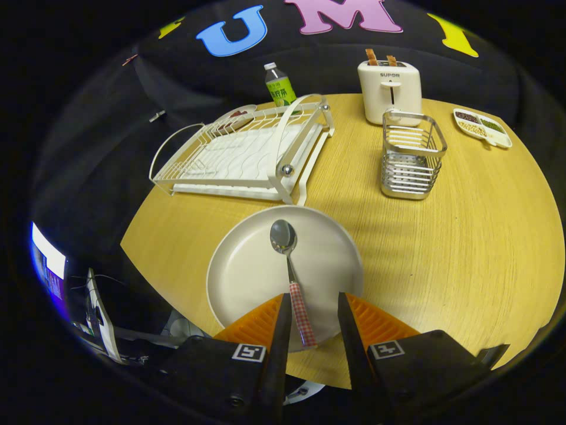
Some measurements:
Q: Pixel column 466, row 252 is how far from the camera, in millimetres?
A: ~146 millimetres.
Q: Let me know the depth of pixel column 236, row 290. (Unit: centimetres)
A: ~23.8 centimetres.
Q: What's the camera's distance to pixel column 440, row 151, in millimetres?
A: ~137 millimetres.
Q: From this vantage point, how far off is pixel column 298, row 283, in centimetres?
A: ~21.5 centimetres.
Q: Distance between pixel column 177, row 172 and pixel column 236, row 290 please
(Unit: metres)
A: ~0.454 metres.
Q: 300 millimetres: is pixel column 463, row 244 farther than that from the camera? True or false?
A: False.
